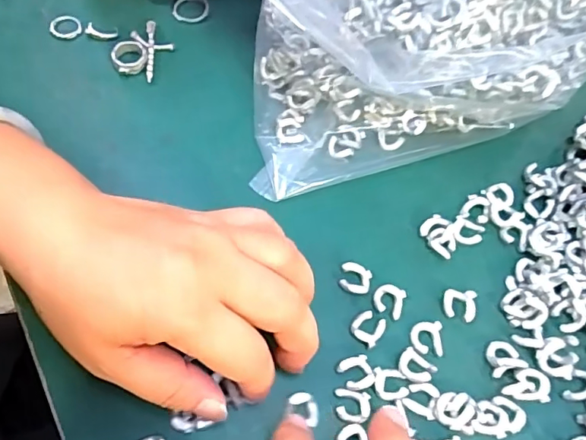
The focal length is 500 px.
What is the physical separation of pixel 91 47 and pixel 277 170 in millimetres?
151

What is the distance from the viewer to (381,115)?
307 mm

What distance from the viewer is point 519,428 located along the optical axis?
9.36 inches

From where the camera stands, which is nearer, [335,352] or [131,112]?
[335,352]

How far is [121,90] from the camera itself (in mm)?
302

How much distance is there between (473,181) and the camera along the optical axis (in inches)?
11.66

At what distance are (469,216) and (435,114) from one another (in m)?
0.063

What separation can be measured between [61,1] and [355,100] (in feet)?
0.685

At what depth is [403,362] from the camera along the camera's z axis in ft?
0.799

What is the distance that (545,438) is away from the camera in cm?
24.0

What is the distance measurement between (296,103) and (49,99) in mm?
150

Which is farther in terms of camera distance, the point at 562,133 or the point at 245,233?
the point at 562,133

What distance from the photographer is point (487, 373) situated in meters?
0.250

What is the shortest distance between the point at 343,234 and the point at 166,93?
140 mm

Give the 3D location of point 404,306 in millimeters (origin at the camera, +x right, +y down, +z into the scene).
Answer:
(55, 43, 259)

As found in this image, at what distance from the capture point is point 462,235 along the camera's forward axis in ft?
0.922

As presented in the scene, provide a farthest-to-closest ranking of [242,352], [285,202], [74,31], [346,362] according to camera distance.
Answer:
[74,31] → [285,202] → [346,362] → [242,352]

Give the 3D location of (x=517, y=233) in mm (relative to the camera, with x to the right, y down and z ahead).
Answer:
(118, 7, 285)

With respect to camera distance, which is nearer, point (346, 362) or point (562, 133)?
point (346, 362)

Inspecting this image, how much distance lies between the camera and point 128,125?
0.955 ft

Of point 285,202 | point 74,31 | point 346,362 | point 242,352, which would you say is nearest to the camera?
point 242,352

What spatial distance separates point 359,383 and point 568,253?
0.436 feet

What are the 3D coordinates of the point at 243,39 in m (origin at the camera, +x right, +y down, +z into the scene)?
(-0.033, -0.119, 0.328)
